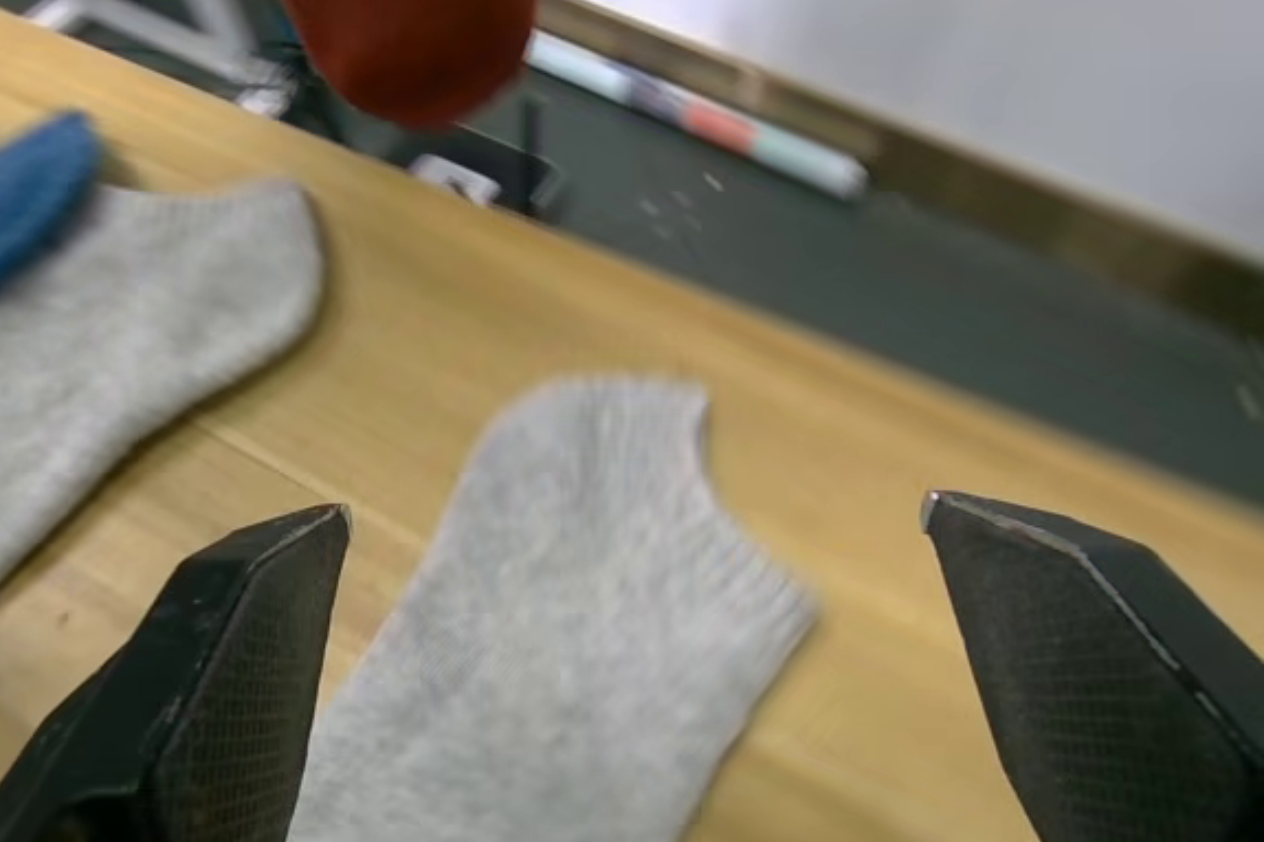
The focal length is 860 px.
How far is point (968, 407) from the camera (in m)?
0.216
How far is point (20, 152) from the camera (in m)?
0.274
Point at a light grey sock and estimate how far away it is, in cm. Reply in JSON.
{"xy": [513, 757], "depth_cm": 18.0}
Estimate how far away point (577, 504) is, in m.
0.208
